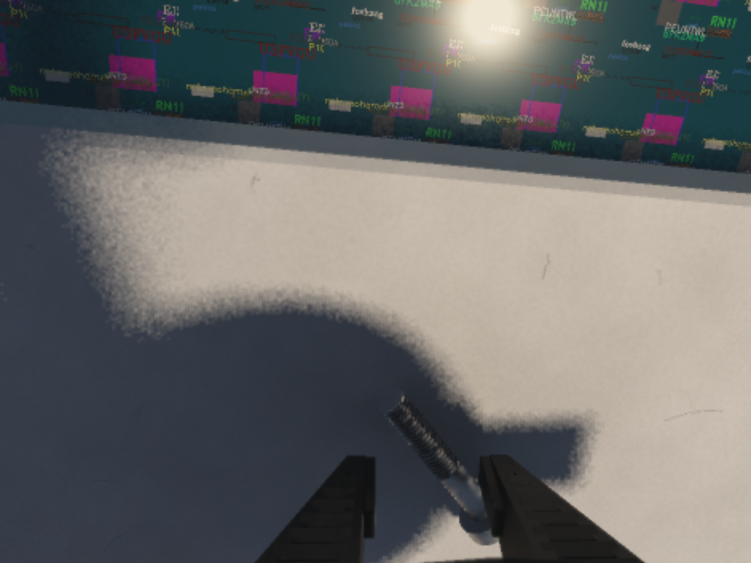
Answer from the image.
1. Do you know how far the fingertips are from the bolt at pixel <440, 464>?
About 0.4 cm.
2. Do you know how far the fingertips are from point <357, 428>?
About 1.6 cm.
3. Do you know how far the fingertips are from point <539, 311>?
About 3.9 cm.
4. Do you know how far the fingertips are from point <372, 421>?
About 1.5 cm.
